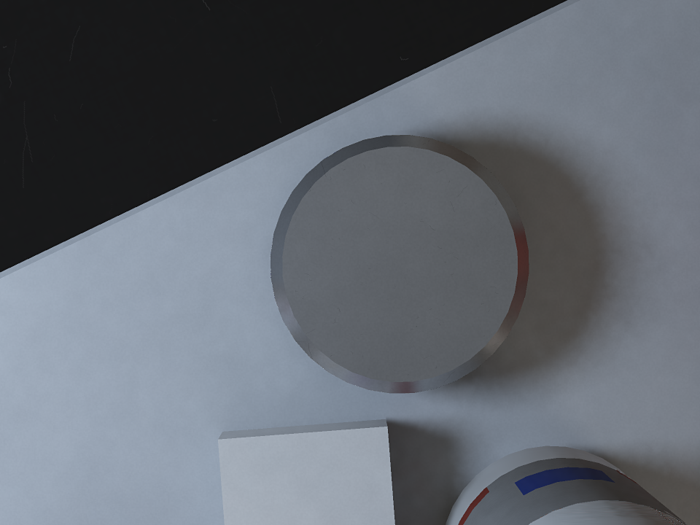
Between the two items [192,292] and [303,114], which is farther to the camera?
[303,114]

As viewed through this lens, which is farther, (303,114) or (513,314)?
(303,114)

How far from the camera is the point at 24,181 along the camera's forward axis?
5.380 feet

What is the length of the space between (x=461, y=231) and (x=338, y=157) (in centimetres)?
4.7

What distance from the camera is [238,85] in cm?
164.0

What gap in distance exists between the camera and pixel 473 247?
0.685 m

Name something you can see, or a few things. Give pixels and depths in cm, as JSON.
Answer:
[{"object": "can", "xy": [399, 264], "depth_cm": 68.5}]

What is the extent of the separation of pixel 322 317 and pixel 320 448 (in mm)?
44

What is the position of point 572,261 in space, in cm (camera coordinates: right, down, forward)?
(7.6, 0.0, 72.0)

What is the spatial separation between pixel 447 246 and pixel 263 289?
7.2 centimetres

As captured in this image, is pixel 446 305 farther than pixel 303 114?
No

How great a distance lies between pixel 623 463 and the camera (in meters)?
0.721

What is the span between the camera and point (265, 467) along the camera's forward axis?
692 mm

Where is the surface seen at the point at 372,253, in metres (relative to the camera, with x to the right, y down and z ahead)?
(0.007, -0.003, 0.685)

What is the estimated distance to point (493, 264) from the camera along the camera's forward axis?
68.5 centimetres

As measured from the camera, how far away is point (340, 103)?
164.1cm

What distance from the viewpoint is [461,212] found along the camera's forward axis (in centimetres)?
68.5

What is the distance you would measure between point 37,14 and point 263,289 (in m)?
0.965
